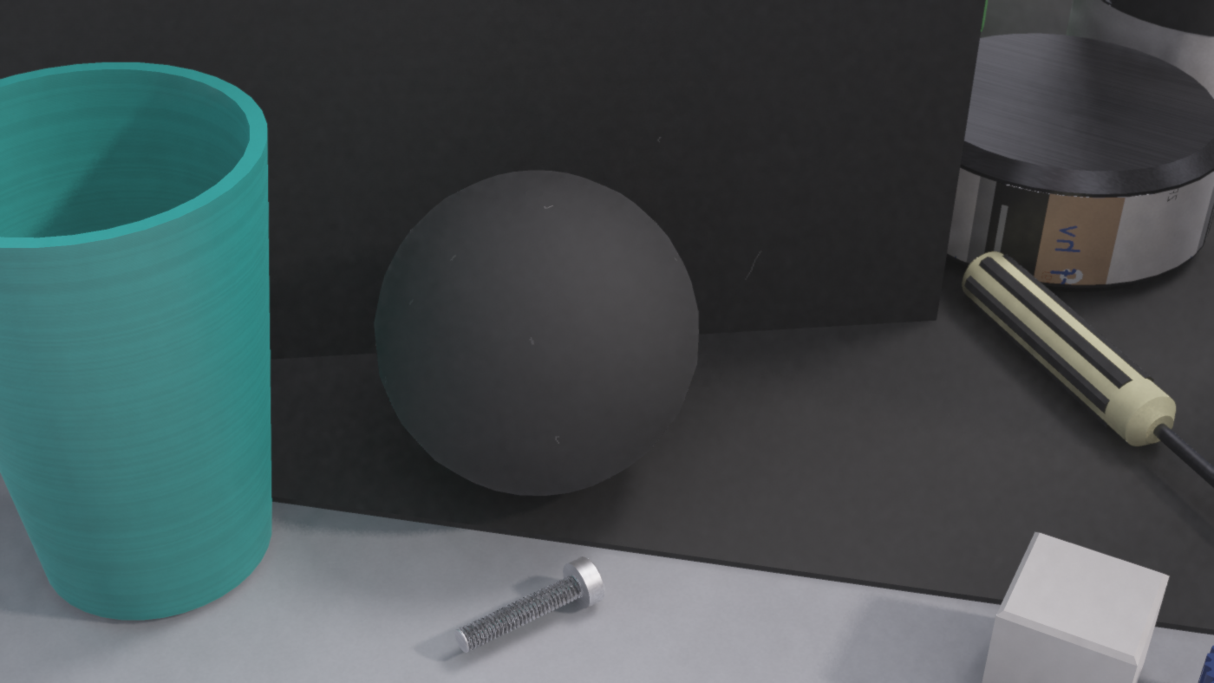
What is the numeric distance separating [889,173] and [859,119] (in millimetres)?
17

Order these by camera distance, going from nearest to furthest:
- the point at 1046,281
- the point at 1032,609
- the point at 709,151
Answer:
the point at 1032,609 < the point at 709,151 < the point at 1046,281

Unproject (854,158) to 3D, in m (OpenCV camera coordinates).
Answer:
(0.056, -0.042, 0.364)

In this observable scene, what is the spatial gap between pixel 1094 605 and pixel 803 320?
125 mm

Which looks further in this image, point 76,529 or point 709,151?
point 709,151

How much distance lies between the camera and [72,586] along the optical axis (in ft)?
1.008

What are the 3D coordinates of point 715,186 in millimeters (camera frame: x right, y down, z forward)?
(25, -35, 364)

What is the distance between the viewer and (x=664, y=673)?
0.302m

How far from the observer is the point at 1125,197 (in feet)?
1.258

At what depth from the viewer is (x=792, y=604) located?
0.317 metres

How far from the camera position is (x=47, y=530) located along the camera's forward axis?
0.297 m

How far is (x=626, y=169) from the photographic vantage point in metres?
0.359

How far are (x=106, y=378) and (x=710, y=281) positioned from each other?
0.157 m

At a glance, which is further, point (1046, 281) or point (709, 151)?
point (1046, 281)

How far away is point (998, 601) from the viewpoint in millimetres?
316

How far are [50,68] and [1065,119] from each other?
9.60 inches

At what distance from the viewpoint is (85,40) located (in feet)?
1.075
